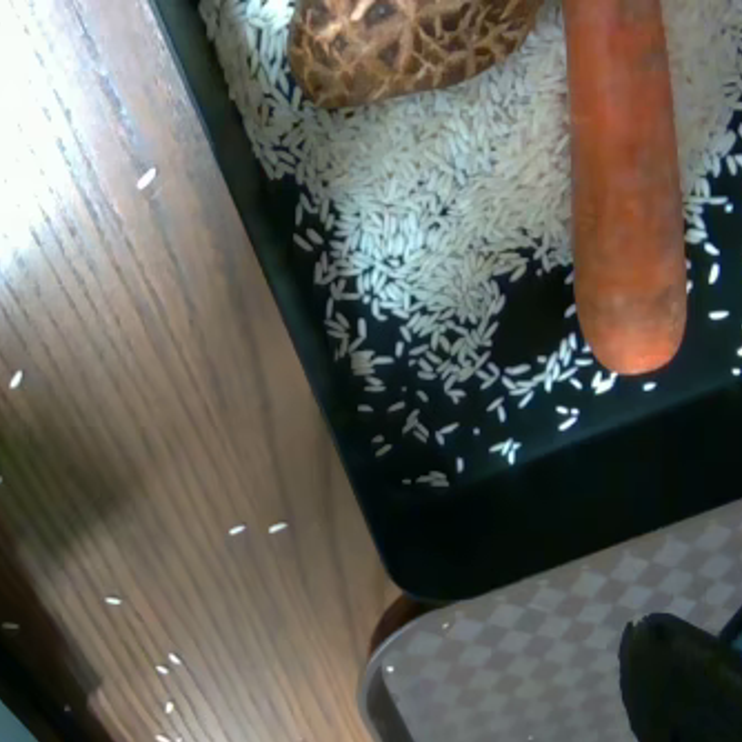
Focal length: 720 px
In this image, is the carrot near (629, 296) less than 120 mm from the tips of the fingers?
No.
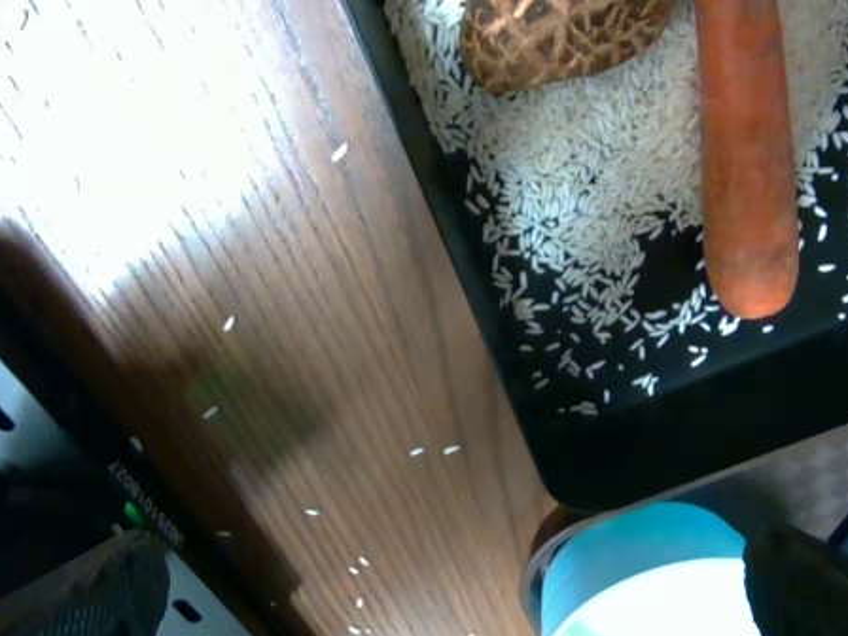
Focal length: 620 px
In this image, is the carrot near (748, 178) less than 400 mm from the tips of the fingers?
Yes.
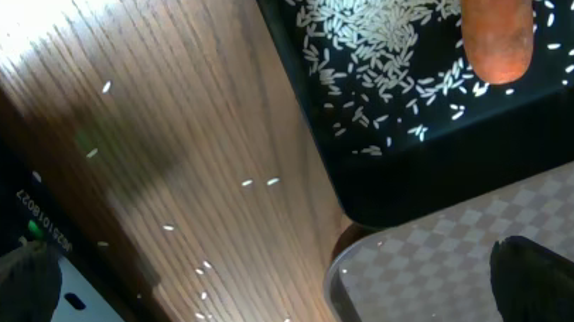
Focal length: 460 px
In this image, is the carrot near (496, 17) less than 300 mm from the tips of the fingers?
Yes.
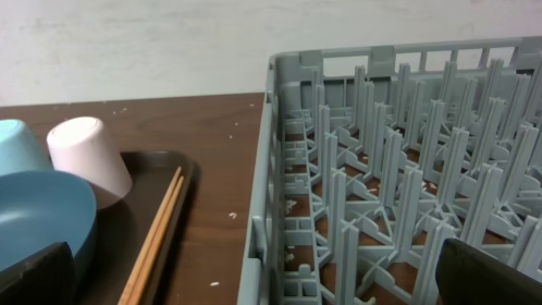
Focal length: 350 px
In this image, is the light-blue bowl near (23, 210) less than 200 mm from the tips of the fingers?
No.
